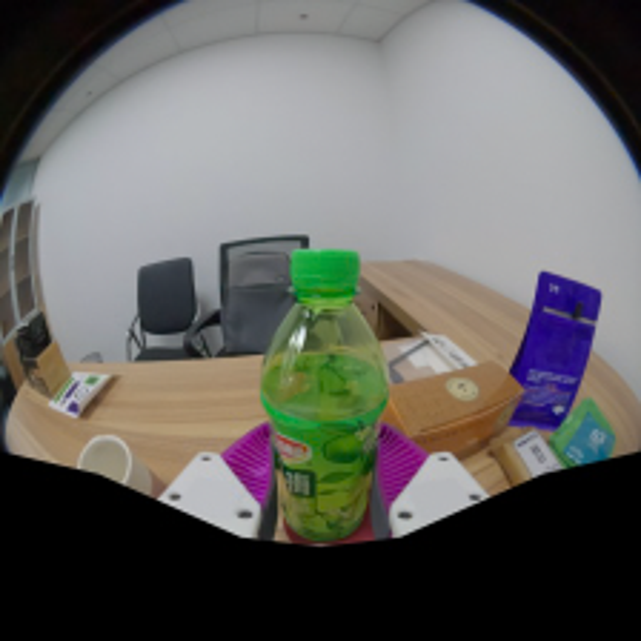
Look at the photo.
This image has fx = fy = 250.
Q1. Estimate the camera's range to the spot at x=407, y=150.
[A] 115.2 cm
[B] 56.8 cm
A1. A

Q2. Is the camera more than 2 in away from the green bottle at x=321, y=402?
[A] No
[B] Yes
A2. B

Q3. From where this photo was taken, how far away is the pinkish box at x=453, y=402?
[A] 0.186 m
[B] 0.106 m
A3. A

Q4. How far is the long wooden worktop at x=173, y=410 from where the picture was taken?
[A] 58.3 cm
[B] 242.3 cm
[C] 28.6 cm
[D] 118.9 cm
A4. C

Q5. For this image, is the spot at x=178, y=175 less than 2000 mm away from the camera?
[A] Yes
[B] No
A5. A

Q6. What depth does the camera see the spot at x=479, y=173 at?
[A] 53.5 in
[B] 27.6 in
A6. B

